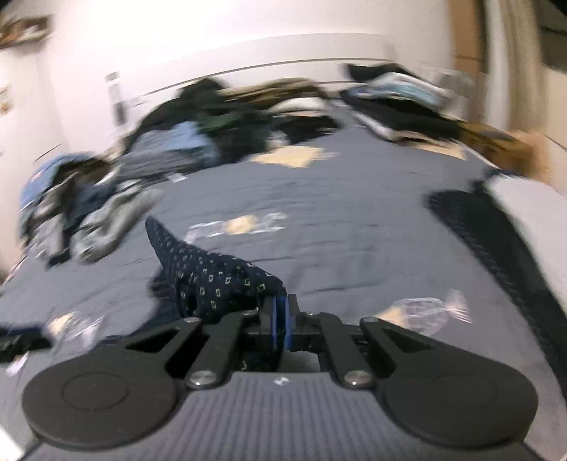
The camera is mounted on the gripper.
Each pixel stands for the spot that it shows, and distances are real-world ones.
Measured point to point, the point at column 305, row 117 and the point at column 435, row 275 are 80.2 centimetres apart.
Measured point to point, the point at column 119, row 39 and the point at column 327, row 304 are 226.1 centimetres apart.
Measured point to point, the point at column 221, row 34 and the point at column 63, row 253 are 161.7 centimetres apart.
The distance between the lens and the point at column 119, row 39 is 128.5 centimetres.
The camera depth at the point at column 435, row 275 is 33.3 centimetres.
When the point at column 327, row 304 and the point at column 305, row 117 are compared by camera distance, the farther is the point at column 305, row 117.
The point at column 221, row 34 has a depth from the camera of 132.2 centimetres.
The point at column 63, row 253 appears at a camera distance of 48.8 centimetres.
